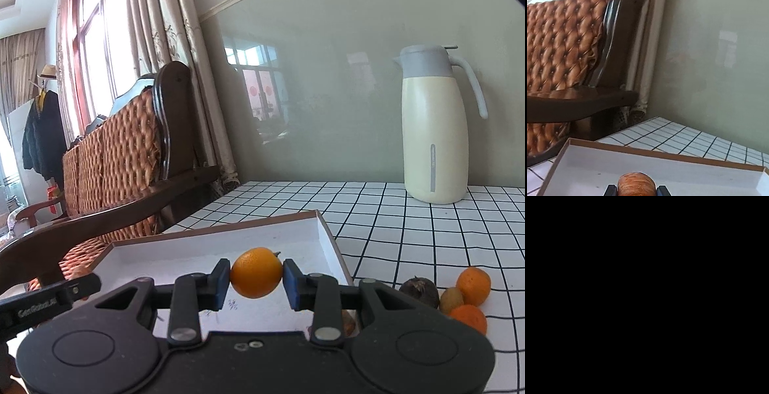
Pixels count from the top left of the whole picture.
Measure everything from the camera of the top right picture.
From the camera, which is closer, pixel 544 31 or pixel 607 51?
pixel 607 51

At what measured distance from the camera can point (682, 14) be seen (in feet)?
2.250

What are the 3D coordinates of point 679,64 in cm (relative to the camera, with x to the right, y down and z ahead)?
(9.7, -10.6, 70.3)

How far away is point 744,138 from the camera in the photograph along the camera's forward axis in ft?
2.045

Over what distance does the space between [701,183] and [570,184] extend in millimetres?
200

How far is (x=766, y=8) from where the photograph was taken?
0.576 meters

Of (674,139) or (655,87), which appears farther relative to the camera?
(655,87)

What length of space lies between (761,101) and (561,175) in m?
0.568

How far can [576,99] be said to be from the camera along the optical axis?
1.425ft

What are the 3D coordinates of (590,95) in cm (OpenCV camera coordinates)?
(-12.9, -0.8, 49.3)

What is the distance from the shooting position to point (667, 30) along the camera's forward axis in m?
0.710

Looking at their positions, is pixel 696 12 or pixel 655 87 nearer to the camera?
pixel 696 12

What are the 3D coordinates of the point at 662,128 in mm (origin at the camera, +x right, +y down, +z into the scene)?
(39, 82, 598)

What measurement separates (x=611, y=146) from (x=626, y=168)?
40 mm

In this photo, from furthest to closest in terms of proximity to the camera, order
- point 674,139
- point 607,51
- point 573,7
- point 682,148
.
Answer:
point 573,7, point 607,51, point 674,139, point 682,148

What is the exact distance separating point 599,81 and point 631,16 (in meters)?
0.226

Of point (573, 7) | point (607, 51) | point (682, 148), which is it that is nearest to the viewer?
point (682, 148)

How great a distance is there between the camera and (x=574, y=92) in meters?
0.483

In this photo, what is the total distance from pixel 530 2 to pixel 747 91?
2.946ft

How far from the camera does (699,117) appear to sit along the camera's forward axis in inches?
26.86

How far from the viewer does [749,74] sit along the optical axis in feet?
2.009

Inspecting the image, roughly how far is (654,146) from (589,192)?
0.222 m

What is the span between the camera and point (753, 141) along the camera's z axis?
609mm
